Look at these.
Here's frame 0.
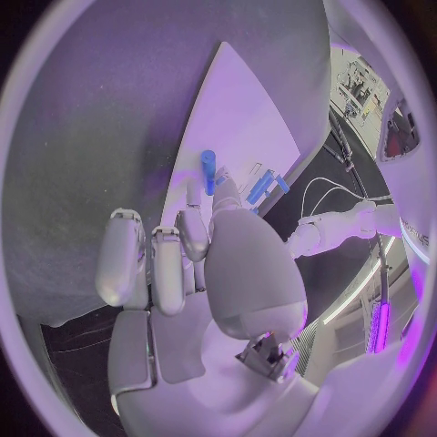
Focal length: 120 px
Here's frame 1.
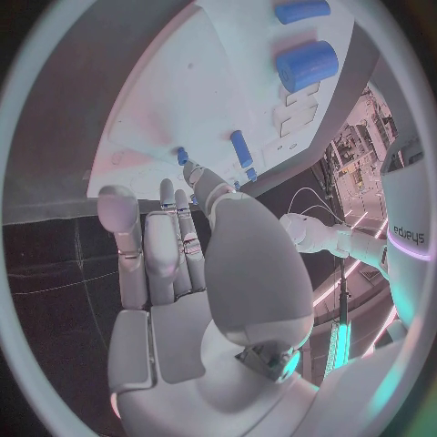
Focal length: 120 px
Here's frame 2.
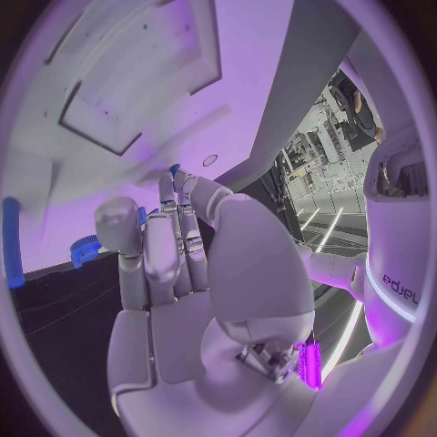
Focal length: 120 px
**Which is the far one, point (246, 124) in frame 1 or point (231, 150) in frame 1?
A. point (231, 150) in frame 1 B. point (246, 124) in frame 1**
A.

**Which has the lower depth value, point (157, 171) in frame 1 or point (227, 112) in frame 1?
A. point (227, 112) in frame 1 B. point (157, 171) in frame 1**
A.

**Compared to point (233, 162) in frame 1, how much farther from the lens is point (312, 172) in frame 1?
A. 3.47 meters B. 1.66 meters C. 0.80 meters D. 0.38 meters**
D.

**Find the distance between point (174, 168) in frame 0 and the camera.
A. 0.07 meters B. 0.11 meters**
B.

